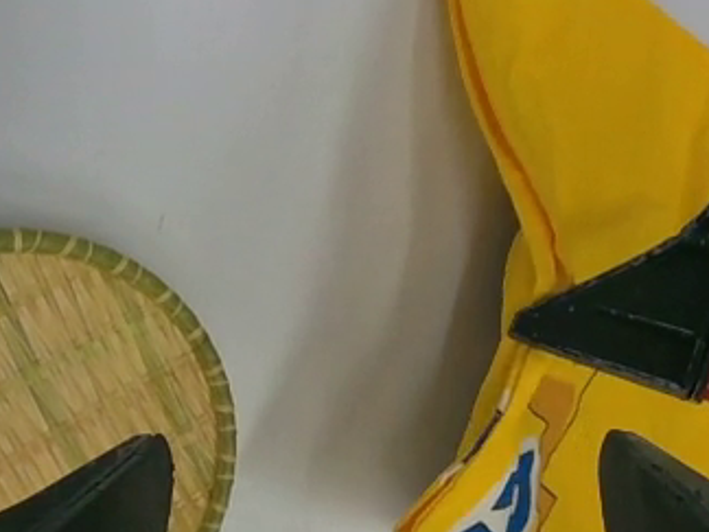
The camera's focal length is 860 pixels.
the spot at pixel (381,513) further from lens than the spot at pixel (615,123)
Answer in JSON.
Answer:
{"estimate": false}
What is the depth value of the spot at pixel (340,530)? Report lengths in centimeters. Answer in JSON.
Answer:
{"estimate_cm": 42.7}
Need the camera-distance difference: the spot at pixel (373,471) minus the spot at pixel (167,71). Report lengths in centimeters. Answer in JSON.
Answer:
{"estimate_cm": 6.3}
What's the camera depth reading for the spot at pixel (18,509)? Report lengths in centimeters. Answer in JSON.
Answer:
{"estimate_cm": 10.6}
Between the spot at pixel (292,117) and the spot at pixel (615,123), what's the distance? Report lengths in centimeters. Answer in JSON.
Answer:
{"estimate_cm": 22.1}
What distance separates the spot at pixel (292,117) from the camera? Report lengths in centimeters. Answer in JSON.
Answer:
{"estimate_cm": 41.3}
